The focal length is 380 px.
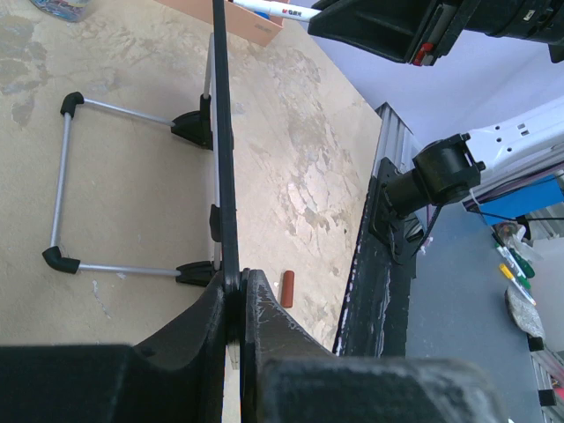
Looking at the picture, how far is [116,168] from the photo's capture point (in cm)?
32.8

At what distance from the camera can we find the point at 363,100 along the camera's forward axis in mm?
782

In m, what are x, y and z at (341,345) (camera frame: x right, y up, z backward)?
(0.066, -0.149, -0.425)

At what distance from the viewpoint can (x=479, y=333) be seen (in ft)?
2.229

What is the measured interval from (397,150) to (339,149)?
20.8cm

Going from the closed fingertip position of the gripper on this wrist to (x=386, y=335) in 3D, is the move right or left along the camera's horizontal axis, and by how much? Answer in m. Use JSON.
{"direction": "right", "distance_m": 0.146}

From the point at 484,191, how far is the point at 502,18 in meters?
0.635

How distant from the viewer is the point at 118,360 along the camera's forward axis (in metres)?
0.033

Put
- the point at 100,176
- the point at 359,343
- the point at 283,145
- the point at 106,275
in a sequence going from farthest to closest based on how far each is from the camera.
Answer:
the point at 283,145 > the point at 359,343 > the point at 100,176 > the point at 106,275

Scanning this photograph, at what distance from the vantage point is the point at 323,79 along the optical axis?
0.694 metres

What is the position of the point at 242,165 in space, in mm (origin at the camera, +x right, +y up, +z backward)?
(-47, 54, -445)

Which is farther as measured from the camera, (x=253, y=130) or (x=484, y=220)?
(x=484, y=220)

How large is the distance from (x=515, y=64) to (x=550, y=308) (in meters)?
0.641

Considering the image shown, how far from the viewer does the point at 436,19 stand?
10.56 inches

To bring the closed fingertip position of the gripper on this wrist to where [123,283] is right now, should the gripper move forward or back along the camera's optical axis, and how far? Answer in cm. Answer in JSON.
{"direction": "forward", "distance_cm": 14.3}

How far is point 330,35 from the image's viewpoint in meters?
0.301

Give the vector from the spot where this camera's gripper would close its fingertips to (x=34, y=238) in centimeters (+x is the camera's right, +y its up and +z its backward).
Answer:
(-16.1, 0.7, -11.2)

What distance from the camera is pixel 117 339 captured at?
0.848 feet

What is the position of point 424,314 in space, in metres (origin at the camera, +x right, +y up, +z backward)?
(0.212, -0.153, -0.573)

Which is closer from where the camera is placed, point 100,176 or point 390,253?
point 100,176

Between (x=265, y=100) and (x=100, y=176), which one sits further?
(x=265, y=100)

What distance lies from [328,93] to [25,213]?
0.540m

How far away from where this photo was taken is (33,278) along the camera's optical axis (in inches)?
9.78

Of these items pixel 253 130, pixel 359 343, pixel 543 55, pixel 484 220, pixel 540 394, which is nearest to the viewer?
pixel 359 343

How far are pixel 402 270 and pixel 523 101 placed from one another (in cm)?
45.8

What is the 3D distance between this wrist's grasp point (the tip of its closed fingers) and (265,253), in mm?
262

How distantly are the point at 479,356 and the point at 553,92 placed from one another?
50.8cm
